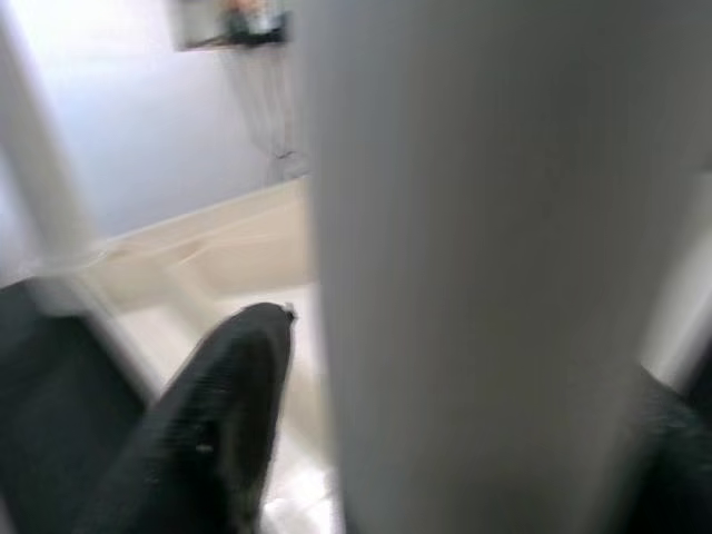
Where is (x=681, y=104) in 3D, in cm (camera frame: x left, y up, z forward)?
(-3.2, 1.6, 4.4)

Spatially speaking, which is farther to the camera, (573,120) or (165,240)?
(165,240)

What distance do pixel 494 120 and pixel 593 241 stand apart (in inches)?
0.65

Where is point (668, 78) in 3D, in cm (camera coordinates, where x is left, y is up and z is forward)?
(-3.0, 1.8, 4.4)

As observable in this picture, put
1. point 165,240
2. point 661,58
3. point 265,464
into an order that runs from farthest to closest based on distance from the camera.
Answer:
point 165,240, point 265,464, point 661,58

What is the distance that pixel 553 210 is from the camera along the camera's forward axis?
0.046 meters

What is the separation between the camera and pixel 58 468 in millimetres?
181

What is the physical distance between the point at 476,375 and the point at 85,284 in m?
0.284

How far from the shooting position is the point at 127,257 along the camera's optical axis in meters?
0.291

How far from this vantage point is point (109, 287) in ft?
0.911

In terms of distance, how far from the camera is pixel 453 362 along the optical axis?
0.054m

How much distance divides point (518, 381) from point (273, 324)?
47 mm

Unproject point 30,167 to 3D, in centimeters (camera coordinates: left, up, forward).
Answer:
(20.4, 6.0, 28.2)

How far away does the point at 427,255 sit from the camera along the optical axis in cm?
5.0

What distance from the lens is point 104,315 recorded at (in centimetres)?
26.0

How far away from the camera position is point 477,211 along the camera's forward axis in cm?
4.7

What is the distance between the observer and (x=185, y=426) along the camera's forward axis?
63mm

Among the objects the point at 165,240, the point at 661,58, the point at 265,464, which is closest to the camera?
the point at 661,58

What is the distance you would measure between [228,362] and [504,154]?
0.166 feet

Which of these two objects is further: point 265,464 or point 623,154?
point 265,464

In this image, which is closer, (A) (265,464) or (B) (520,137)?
(B) (520,137)

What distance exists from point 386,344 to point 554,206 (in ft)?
0.083

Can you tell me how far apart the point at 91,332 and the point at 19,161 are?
0.385ft
